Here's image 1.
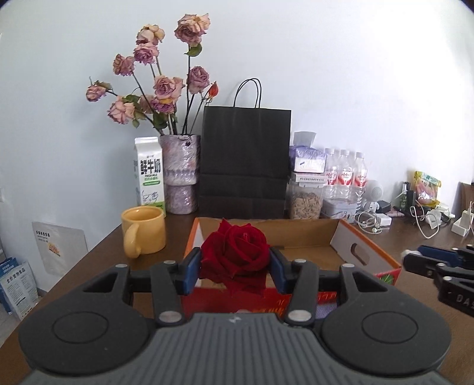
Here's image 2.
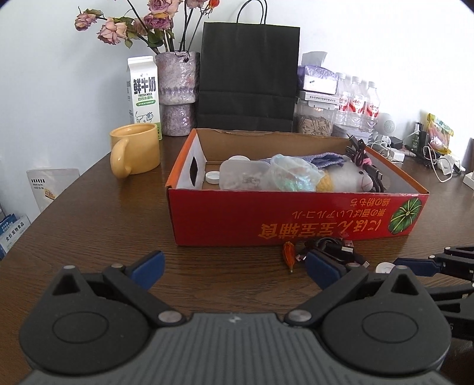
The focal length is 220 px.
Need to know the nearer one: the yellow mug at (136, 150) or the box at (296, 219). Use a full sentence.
The yellow mug at (136, 150) and the box at (296, 219) differ in depth, and the closer of them is the box.
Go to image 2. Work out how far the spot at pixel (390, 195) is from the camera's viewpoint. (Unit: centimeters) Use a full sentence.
The distance between the lens and the spot at pixel (390, 195) is 20.4 cm.
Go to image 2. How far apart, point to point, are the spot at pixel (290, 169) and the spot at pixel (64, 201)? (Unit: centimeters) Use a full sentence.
A string stretched from the spot at pixel (290, 169) to the spot at pixel (64, 201) would measure 34.8 cm.
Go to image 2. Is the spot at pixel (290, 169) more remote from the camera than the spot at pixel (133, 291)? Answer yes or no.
yes
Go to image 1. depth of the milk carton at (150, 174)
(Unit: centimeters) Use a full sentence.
The milk carton at (150, 174) is at a depth of 57.0 cm.
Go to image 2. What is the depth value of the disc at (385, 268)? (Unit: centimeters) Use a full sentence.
The z-distance from the camera to the disc at (385, 268) is 18.8 cm.
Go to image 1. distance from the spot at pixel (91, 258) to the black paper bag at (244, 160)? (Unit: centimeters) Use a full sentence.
The 3D distance between the spot at pixel (91, 258) and the black paper bag at (244, 160) comes to 46.7 cm.
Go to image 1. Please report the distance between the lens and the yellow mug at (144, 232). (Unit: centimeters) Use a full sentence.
The yellow mug at (144, 232) appears at a camera distance of 40.5 cm.
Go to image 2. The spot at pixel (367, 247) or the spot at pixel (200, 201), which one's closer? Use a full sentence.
Of the spot at pixel (200, 201) and the spot at pixel (367, 247), the lower depth value goes to the spot at pixel (200, 201).
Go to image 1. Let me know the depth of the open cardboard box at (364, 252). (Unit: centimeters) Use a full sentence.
The z-distance from the camera to the open cardboard box at (364, 252) is 36.1 cm.
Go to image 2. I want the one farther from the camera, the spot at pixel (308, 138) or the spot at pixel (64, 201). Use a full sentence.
Of the spot at pixel (308, 138) and the spot at pixel (64, 201), the more distant from the viewpoint is the spot at pixel (308, 138).
